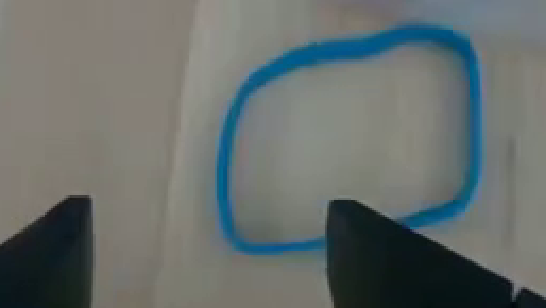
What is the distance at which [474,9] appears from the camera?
160 mm

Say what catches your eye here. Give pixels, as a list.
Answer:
- blue rubber band (349, 139)

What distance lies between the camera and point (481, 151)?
0.156 meters

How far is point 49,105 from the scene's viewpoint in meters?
0.155

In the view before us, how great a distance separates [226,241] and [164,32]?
0.050m

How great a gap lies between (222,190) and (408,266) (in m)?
0.063

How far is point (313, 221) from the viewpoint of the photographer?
0.154 metres

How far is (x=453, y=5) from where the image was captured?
6.29 inches

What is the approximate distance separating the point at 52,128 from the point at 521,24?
10.7 centimetres

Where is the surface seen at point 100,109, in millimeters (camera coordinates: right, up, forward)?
(-40, 10, 155)

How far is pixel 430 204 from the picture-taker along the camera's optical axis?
0.508ft

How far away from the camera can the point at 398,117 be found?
0.515ft

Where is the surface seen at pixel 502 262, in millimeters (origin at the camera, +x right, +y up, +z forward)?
(46, -22, 154)

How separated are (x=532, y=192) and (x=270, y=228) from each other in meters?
0.055

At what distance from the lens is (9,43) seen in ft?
0.513
